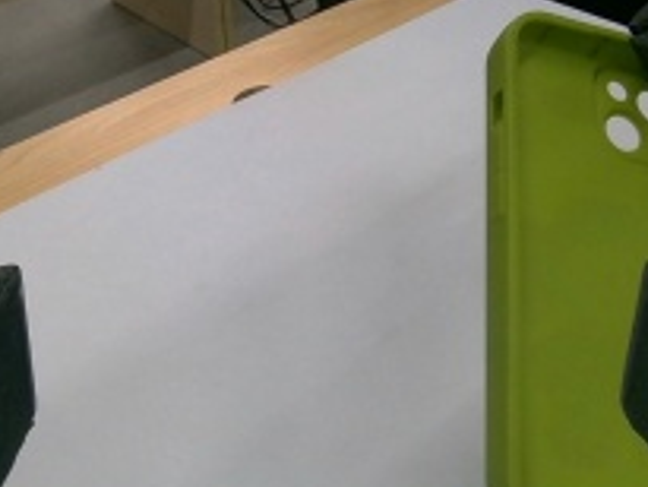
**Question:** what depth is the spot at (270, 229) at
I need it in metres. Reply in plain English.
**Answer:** Close to 0.384 m.

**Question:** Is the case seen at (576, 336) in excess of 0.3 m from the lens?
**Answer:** no

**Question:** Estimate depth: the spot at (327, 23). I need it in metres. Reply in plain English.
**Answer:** Around 0.621 m.

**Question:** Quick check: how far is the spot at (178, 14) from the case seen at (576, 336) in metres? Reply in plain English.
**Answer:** Just about 1.840 m.

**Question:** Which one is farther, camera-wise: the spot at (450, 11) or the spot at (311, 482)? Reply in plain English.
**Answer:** The spot at (450, 11), I'd say.

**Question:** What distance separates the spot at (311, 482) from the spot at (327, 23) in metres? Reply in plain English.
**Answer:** Estimated: 0.456 m.

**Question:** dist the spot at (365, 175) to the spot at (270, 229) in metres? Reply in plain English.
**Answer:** I get 0.074 m.

